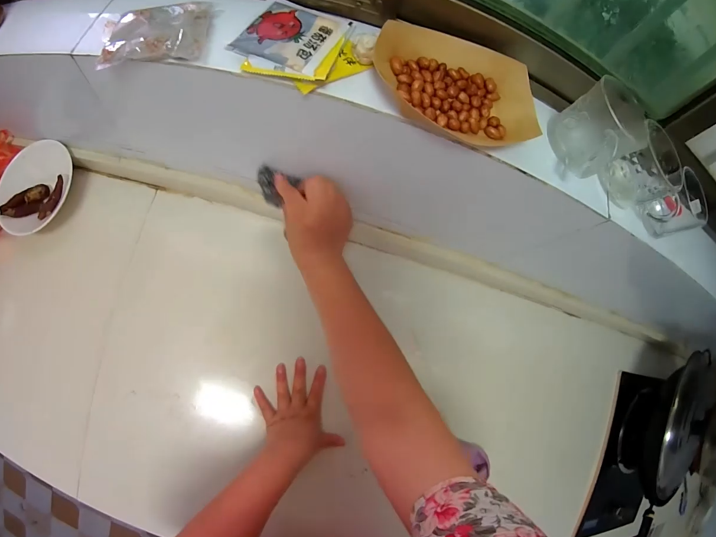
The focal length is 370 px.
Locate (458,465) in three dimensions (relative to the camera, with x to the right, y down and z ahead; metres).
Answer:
(0.100, 0.184, 0.299)

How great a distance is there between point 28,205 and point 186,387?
0.439m

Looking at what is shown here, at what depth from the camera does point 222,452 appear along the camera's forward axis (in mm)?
476

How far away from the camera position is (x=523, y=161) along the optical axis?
318 millimetres

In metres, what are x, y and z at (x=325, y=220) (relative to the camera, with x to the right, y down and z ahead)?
(-0.038, -0.057, 0.427)

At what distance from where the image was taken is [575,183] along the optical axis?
13.20 inches

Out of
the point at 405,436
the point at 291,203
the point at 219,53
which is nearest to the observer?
the point at 219,53

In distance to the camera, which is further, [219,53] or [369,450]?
[369,450]

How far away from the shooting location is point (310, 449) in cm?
45.8

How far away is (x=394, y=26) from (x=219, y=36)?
158mm

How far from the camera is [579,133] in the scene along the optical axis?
298mm

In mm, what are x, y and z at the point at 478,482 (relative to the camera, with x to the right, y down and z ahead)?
(111, 182, 263)

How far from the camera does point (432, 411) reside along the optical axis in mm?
348

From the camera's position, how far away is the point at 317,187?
0.422 m

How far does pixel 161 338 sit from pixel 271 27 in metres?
0.471

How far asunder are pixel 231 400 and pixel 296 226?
29.8 cm

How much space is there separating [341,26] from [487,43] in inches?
6.69

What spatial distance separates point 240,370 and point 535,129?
52.6cm

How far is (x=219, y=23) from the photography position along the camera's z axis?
26.6 cm

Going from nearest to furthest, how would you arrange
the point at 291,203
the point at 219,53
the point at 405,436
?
the point at 219,53 → the point at 405,436 → the point at 291,203

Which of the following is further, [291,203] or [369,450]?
[291,203]

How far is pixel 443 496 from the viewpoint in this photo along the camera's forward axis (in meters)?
0.251
